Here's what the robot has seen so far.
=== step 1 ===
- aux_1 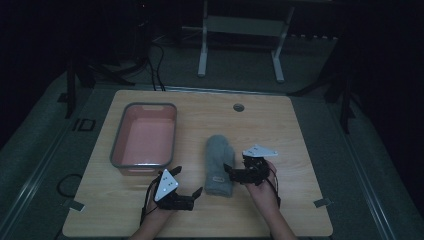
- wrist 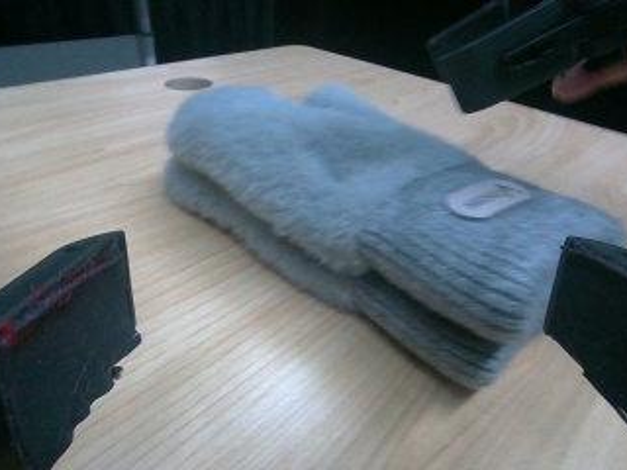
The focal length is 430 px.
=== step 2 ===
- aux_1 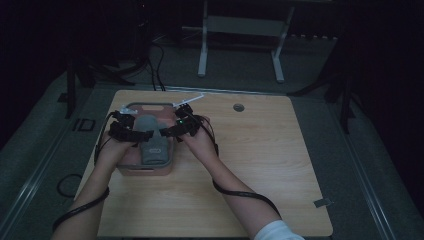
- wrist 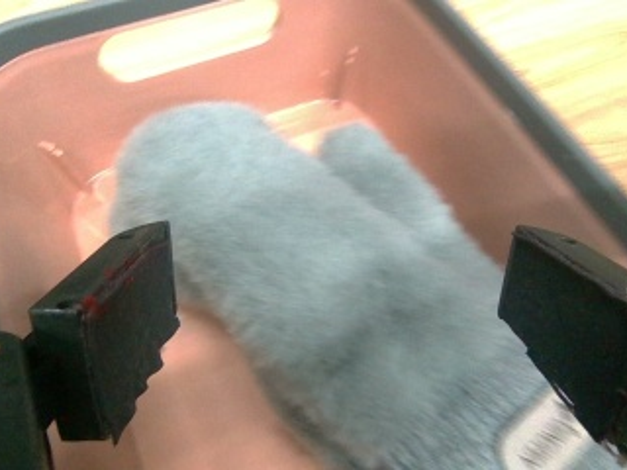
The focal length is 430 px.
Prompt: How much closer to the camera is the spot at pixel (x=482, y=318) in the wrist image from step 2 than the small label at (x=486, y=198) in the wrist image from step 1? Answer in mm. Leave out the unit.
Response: 34

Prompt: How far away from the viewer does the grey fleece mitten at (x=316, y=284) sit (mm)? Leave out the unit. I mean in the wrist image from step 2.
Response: 141

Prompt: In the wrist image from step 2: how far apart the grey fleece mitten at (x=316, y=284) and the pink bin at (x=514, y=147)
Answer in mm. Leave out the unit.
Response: 96

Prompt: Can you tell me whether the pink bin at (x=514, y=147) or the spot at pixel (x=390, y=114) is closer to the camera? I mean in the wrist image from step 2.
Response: pink bin at (x=514, y=147)

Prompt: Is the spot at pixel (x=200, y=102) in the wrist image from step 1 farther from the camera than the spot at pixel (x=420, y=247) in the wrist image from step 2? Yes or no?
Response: Yes.

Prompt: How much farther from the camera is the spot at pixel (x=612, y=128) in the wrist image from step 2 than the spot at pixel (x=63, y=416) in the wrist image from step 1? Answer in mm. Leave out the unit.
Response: 210

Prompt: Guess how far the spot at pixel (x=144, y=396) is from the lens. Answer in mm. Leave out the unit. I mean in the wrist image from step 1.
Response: 145

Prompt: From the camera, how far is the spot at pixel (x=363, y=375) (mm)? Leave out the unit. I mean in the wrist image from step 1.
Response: 161

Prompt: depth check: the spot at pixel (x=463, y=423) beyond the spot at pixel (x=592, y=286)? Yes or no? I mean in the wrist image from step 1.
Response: Yes.

